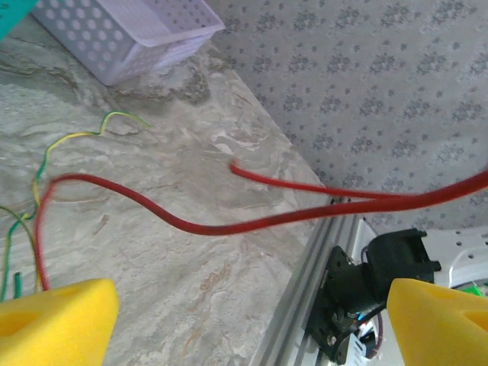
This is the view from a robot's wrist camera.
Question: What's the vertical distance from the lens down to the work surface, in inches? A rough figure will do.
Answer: 10 in.

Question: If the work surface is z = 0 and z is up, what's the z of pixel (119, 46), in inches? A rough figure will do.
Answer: 2 in.

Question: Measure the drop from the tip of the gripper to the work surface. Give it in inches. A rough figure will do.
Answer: 7 in.

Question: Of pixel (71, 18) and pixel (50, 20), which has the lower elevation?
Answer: Pixel (50, 20).

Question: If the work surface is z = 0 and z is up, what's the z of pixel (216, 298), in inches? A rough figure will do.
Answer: 0 in.

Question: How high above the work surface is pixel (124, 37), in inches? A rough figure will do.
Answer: 3 in.

